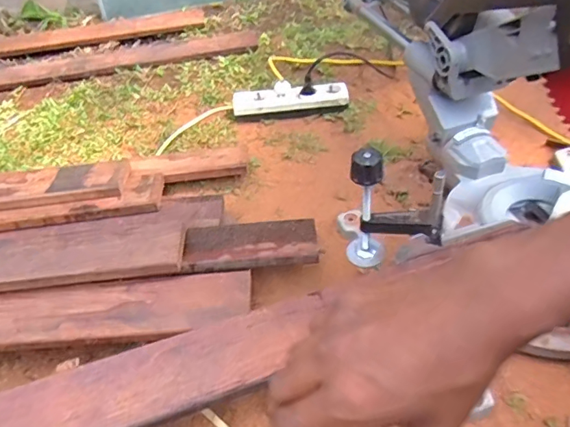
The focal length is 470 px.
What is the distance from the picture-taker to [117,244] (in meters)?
0.638

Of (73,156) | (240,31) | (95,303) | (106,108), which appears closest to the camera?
(95,303)

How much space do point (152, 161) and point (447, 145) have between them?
1.649ft

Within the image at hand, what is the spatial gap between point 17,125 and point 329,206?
717 millimetres

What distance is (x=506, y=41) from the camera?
58.2cm

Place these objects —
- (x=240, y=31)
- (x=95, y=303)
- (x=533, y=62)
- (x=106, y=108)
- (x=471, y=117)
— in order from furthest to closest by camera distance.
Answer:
(x=240, y=31) → (x=106, y=108) → (x=471, y=117) → (x=95, y=303) → (x=533, y=62)

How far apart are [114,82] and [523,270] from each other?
1083 millimetres

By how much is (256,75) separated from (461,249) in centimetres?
68.9

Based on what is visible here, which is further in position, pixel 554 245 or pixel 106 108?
pixel 106 108

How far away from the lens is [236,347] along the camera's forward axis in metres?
0.520

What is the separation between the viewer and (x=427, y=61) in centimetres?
71.1

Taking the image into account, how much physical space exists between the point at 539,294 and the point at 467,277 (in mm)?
35

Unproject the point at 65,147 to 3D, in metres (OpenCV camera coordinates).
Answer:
(-0.443, -0.133, 0.954)

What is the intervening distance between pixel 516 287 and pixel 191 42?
111.4cm

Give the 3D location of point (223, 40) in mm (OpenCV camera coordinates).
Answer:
(-158, -445, 1212)

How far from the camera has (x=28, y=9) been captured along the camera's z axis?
1370mm

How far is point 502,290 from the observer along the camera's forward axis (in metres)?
0.245

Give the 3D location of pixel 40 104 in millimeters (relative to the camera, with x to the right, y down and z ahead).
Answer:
(-560, -249, 1079)

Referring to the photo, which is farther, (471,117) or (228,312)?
(471,117)

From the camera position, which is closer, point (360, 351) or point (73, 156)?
point (360, 351)

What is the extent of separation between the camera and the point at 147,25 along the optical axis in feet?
4.216

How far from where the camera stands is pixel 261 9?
54.48 inches

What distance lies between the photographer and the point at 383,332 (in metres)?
0.255
